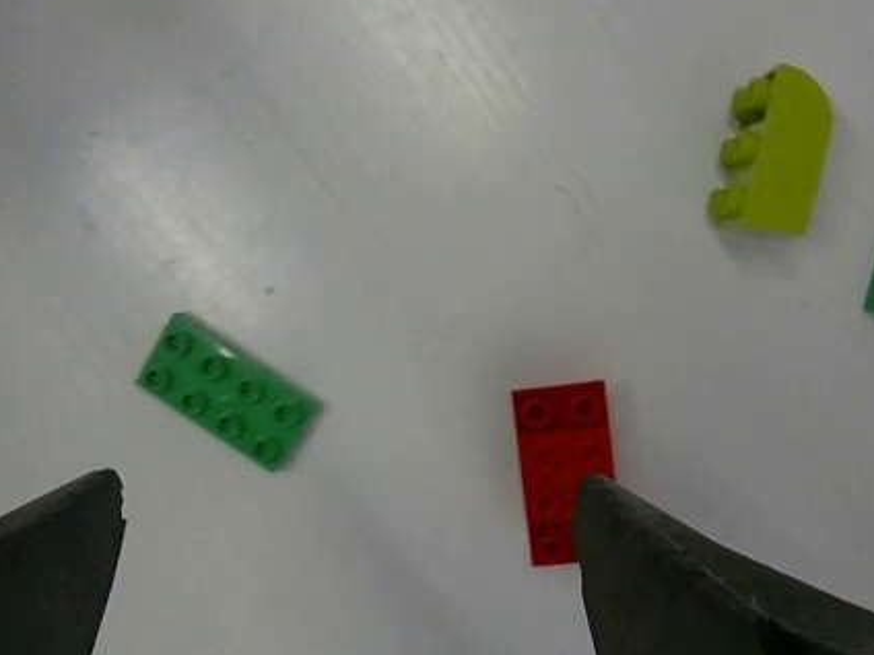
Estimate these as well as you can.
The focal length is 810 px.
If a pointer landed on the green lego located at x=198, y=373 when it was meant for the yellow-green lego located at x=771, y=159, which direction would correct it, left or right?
right
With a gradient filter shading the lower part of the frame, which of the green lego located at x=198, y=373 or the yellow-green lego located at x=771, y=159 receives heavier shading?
the green lego
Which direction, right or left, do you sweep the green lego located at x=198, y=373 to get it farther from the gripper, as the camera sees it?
left
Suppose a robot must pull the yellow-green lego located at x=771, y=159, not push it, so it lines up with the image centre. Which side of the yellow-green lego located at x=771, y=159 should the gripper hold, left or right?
left
